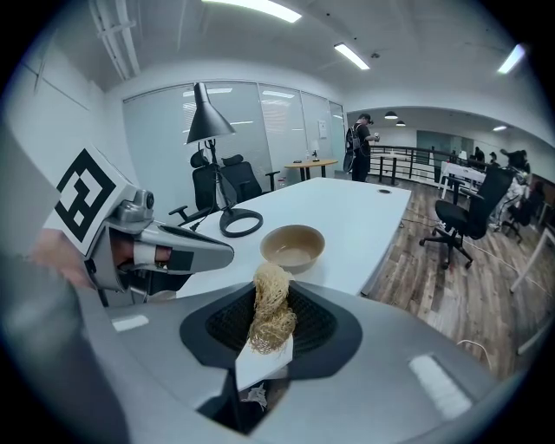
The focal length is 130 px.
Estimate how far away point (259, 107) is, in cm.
187.1
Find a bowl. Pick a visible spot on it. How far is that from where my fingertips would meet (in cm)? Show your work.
Where the fingertips would meet: pixel (268, 279), depth: about 10.7 cm
Bowl: pixel (293, 247), depth: about 27.3 cm
Forward = object depth - fingertip depth = 27.3 - 10.7 = 16.6 cm
Right of the fingertips: about 4.4 cm
Down from the fingertips: about 1.0 cm
Total distance = sqrt(forward^2 + right^2 + down^2) = sqrt(16.6^2 + 4.4^2 + 1.0^2) = 17.2 cm
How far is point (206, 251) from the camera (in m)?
0.115
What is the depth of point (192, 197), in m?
1.718
